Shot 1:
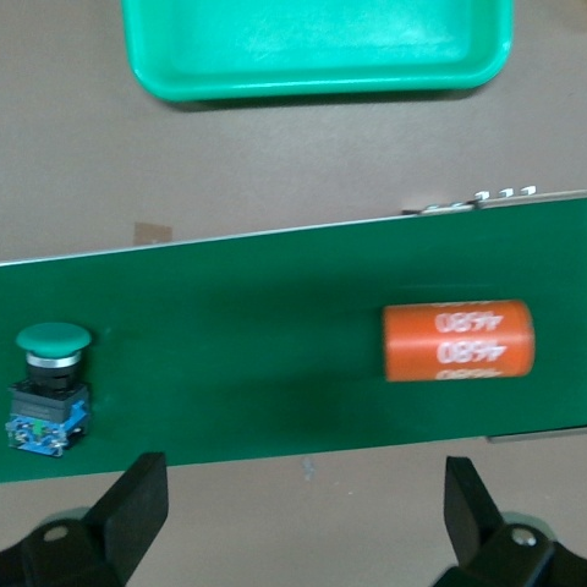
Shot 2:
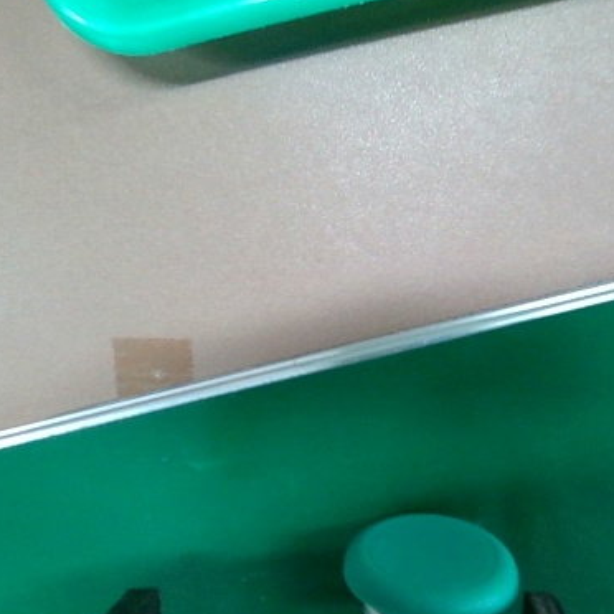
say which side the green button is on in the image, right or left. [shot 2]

right

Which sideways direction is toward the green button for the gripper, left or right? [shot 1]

left

